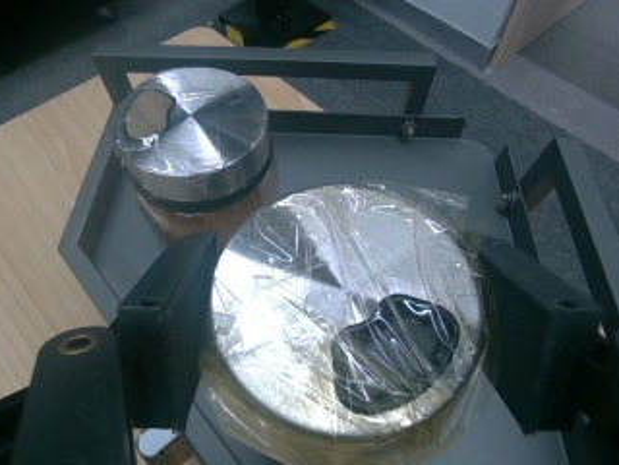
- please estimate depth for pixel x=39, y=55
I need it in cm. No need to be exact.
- Around 147 cm.
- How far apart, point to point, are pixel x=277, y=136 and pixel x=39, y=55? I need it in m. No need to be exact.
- Around 1.57 m.
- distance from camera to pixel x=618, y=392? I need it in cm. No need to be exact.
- I'd say 6 cm.
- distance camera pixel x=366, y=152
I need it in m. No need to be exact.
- It's about 0.34 m away.
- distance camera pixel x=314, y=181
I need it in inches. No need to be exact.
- 13 in, roughly.
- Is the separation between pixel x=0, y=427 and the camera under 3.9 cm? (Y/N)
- N
